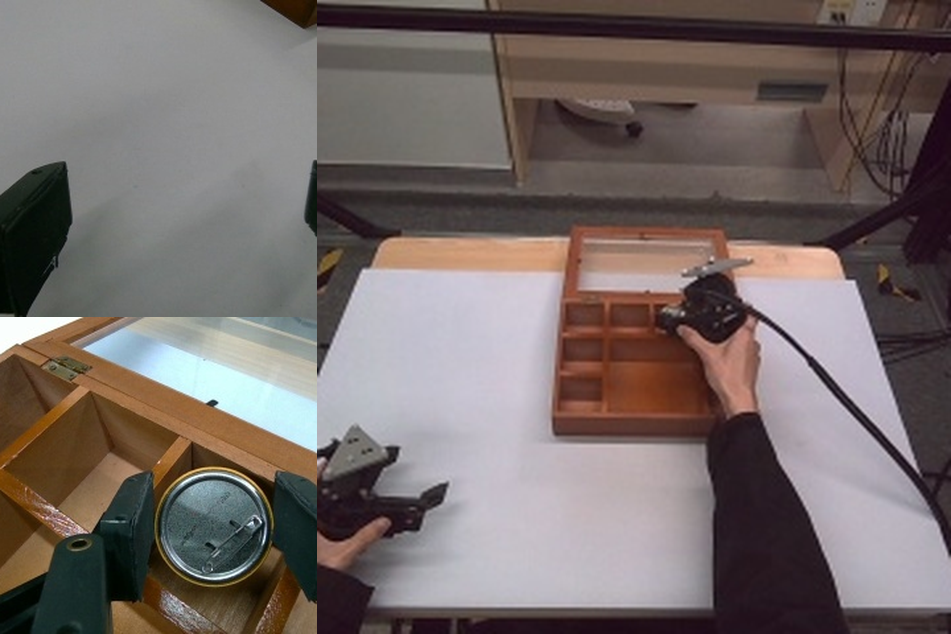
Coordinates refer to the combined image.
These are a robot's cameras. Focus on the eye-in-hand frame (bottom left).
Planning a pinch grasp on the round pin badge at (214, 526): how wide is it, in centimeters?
My estimate is 3.7 centimeters.
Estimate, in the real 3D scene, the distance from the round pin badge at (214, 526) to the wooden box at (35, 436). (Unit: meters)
Estimated: 0.096 meters.
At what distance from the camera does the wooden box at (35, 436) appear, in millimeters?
About 134 millimeters from the camera.
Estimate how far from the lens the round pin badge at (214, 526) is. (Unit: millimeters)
It's roughly 93 millimeters from the lens.
